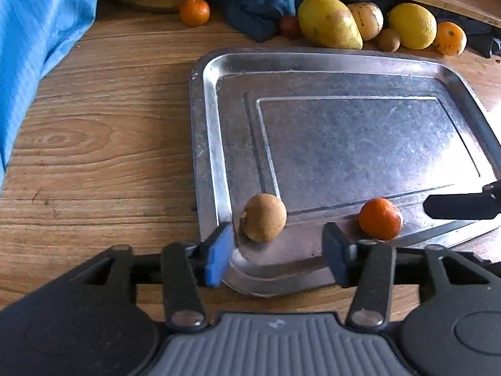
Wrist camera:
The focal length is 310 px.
Input: Suppose a depth sensor read the lemon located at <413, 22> as exactly as far away as the orange located at <381, 219>, and the reading for the orange located at <381, 219> was accurate. Was the reading for the lemon too high or too low?
Output: Too low
Input: Told to pick the object farther left in the photo, which should the robot choose: the brown fruit located at <264, 216> or the lemon?
Output: The brown fruit
Input: If the image is rotated 180 degrees, which side of the orange located at <381, 219> does the brown fruit located at <264, 216> end up on: right or left?
Output: Right
